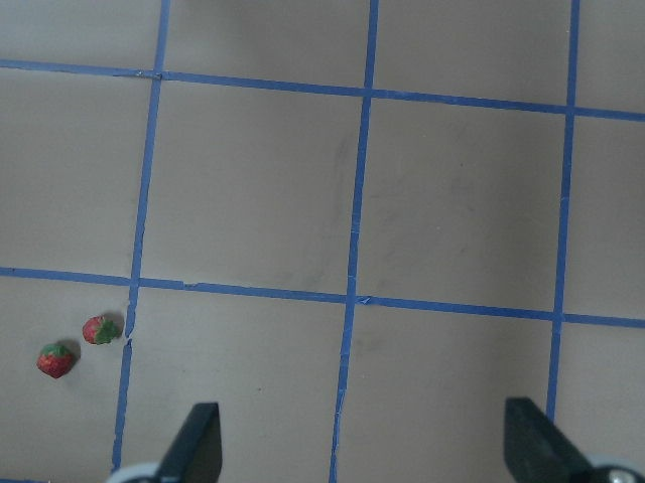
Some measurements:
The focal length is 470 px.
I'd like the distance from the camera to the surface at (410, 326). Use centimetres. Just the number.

52.9

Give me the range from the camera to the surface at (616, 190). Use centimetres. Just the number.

53.5

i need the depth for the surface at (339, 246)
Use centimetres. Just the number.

53.0

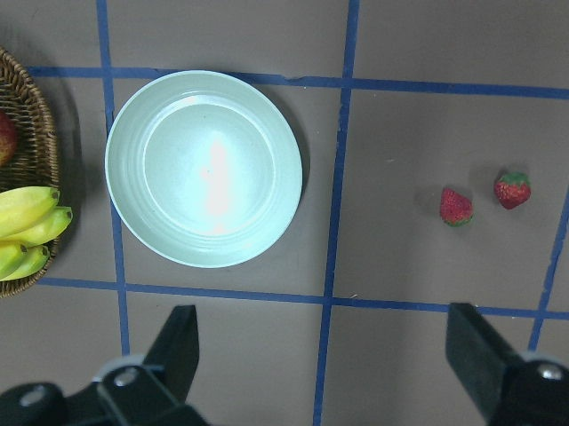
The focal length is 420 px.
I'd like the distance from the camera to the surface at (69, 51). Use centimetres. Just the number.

40.8

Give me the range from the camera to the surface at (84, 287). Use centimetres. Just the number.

48.2

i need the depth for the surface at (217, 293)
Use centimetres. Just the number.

47.5

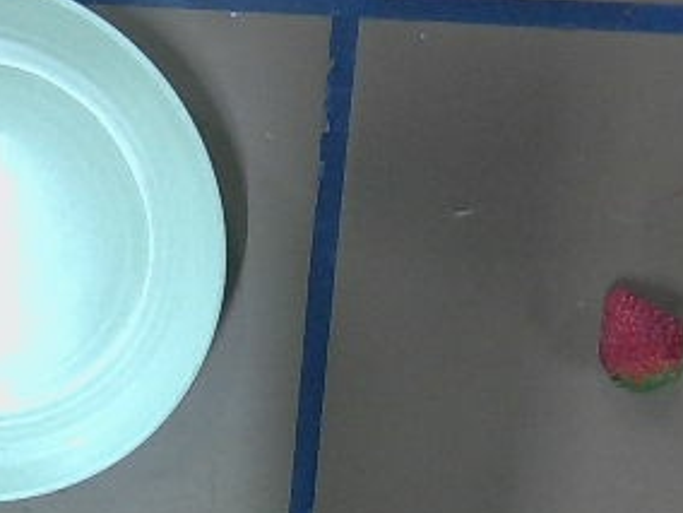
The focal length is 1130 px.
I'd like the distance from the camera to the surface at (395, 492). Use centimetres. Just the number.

45.8

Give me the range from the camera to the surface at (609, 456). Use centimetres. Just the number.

46.1

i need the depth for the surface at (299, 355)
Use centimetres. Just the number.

44.3

